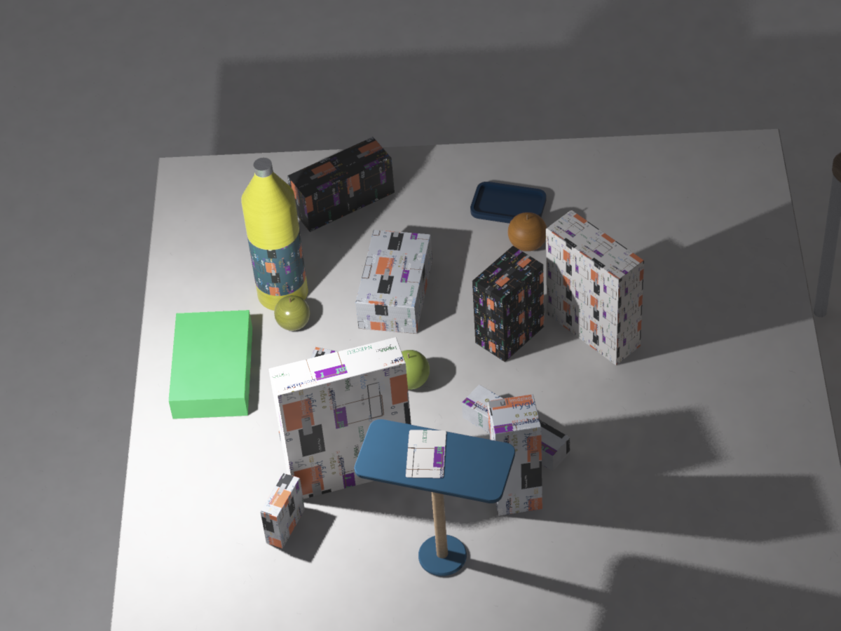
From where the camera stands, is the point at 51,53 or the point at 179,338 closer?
the point at 179,338

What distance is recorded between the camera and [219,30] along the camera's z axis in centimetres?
519.5

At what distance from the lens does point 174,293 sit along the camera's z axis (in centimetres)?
352.9

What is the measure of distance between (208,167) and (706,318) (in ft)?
3.161

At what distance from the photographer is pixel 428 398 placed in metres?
3.345

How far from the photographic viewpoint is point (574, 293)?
3340mm

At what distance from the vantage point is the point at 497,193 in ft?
11.948

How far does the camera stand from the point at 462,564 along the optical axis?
10.232 ft

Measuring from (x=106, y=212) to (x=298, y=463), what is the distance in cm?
178.5

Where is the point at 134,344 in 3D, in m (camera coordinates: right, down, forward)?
(-0.635, 0.065, 4.511)

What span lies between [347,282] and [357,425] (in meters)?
0.458

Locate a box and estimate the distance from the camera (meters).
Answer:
[282,510], 3.117 meters

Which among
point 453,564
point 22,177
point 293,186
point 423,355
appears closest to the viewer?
point 453,564

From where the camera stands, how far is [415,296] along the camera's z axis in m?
3.404

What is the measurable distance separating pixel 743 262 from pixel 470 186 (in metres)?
0.512

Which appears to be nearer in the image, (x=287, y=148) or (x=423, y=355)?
(x=423, y=355)

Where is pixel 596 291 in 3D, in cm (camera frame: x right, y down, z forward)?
(28.4, -3.9, 328.2)

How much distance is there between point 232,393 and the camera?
10.862ft

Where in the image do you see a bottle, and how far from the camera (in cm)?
(273,236), 334.9 cm
